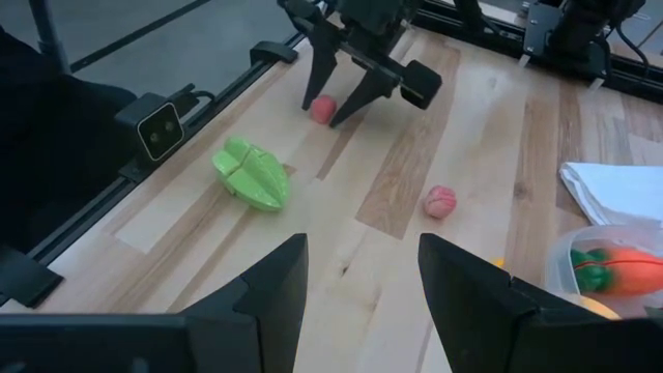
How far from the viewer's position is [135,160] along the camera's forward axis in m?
0.299

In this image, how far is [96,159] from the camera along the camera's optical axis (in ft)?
2.015

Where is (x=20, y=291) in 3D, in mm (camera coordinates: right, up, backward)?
(-210, -68, -225)

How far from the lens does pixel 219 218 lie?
11.23 inches

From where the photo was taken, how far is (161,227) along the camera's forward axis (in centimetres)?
27.4

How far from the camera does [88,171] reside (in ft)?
1.949

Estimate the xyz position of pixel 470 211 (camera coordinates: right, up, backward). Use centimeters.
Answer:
(13.2, -2.1, -32.0)

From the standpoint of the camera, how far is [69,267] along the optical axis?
24.6cm

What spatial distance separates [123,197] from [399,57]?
0.390m

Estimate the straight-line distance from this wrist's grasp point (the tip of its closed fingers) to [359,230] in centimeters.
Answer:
18.6

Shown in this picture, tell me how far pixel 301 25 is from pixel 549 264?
0.312 metres

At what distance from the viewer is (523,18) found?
0.578m

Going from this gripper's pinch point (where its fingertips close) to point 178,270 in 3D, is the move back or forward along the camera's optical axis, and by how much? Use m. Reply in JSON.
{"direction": "forward", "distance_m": 0.145}

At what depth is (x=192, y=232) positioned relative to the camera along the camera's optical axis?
0.900ft

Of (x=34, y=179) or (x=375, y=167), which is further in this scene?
(x=34, y=179)

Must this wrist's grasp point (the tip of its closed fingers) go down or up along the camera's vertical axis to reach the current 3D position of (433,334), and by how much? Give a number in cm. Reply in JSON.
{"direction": "down", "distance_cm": 8.7}

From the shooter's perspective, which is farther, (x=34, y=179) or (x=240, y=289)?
(x=34, y=179)

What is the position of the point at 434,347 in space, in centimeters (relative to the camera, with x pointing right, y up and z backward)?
(7.4, -11.3, -24.0)

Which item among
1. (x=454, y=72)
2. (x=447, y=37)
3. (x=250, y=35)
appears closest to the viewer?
(x=454, y=72)

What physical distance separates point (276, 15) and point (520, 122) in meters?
2.136

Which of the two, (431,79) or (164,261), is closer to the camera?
(164,261)

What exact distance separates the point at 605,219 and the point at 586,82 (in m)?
0.281

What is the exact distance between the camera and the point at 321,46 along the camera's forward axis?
345 millimetres

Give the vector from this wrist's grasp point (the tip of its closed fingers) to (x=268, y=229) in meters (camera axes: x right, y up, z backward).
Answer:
(-0.064, -0.015, -0.175)

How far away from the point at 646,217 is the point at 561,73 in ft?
0.957

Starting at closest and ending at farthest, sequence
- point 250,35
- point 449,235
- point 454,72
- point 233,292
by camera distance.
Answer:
1. point 233,292
2. point 449,235
3. point 454,72
4. point 250,35

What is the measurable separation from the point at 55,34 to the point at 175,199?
2.147ft
